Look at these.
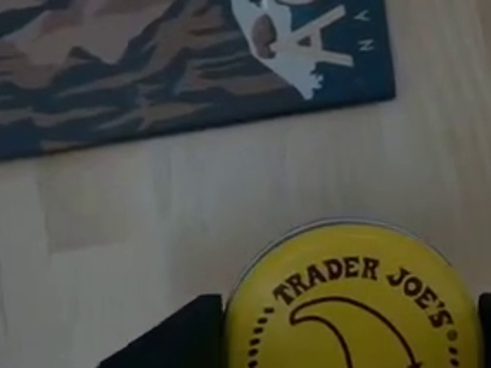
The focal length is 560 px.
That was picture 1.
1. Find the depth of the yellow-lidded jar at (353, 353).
9.2 centimetres
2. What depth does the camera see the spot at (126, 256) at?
21.0 centimetres
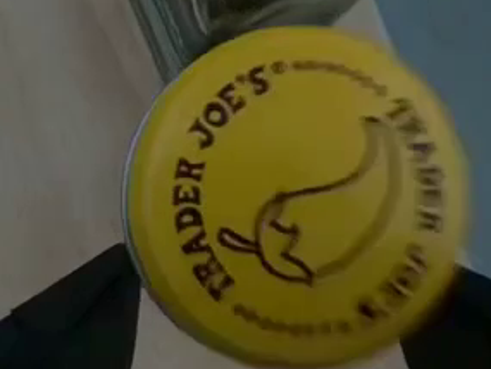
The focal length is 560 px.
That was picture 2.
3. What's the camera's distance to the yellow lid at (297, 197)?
8.1 centimetres
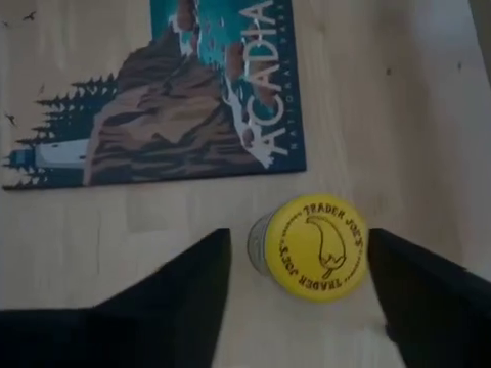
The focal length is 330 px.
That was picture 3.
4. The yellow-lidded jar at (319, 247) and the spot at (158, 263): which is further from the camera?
the spot at (158, 263)
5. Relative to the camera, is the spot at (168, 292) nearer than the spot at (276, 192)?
yes
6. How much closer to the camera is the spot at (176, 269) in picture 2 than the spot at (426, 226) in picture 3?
18.3 centimetres
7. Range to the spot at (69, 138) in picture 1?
21.0 centimetres
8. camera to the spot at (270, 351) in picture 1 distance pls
9.4 centimetres
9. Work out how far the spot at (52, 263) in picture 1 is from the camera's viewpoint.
21.3 centimetres
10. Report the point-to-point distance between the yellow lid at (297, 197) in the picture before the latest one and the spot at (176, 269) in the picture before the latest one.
2.0 centimetres
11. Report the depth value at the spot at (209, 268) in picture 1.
20.6 centimetres
